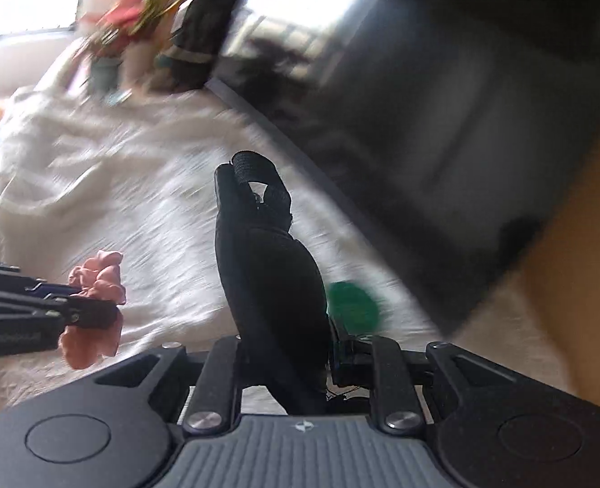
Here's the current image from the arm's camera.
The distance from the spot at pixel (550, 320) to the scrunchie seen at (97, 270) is 18.3 inches.
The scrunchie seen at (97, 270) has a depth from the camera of 7.4 inches.
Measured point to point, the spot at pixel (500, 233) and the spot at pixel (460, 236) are 1.7 inches apart.
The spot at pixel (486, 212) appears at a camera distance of 10.8 inches.
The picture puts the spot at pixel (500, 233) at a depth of 10.3 inches.
